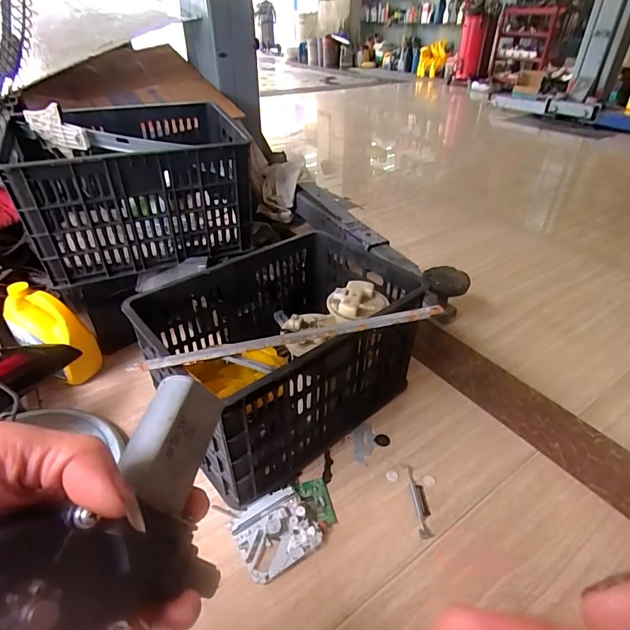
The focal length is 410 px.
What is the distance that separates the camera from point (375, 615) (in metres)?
0.596

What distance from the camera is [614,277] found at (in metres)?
1.385

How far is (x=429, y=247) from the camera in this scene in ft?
5.099

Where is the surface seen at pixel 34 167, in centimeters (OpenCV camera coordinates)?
(-48.7, -25.7, 71.1)

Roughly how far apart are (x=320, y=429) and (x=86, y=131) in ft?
2.599

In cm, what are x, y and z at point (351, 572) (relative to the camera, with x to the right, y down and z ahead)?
(5.7, 40.0, 64.5)

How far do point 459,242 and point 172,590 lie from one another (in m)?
1.585

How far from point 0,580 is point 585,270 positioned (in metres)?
1.652

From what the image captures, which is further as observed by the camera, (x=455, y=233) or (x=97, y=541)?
(x=455, y=233)

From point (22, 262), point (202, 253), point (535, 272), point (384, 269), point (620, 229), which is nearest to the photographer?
point (384, 269)

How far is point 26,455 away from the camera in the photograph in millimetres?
155

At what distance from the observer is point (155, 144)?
0.838 m

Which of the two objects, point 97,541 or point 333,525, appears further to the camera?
point 333,525

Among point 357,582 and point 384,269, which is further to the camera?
point 384,269

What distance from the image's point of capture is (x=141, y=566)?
6.97 inches

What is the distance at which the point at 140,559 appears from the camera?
177 millimetres

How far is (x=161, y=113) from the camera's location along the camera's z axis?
3.335 ft

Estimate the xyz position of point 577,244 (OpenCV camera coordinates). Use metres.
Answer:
(0.988, -0.267, 1.553)

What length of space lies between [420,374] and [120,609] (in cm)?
87.6

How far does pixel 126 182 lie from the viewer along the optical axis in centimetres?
80.2

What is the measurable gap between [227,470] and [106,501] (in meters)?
0.535

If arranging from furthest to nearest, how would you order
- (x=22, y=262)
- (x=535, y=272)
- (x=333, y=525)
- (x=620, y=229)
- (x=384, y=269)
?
(x=620, y=229), (x=535, y=272), (x=22, y=262), (x=384, y=269), (x=333, y=525)

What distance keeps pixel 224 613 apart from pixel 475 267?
3.978 feet
